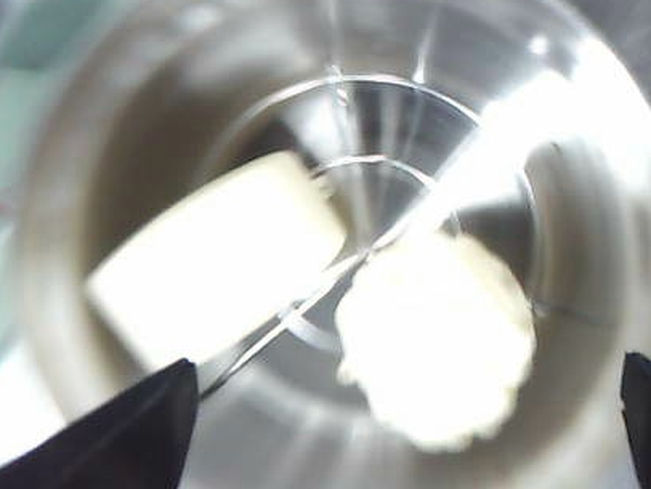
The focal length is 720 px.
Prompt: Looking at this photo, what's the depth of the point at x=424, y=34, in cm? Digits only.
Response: 18.2

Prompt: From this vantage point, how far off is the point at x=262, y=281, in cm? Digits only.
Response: 18.0

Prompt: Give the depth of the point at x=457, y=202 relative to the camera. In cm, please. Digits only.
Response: 22.6

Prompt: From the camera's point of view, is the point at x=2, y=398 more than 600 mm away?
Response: No

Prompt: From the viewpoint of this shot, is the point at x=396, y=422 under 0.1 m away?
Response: No

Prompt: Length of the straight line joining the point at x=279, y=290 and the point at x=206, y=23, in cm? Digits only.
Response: 6.8

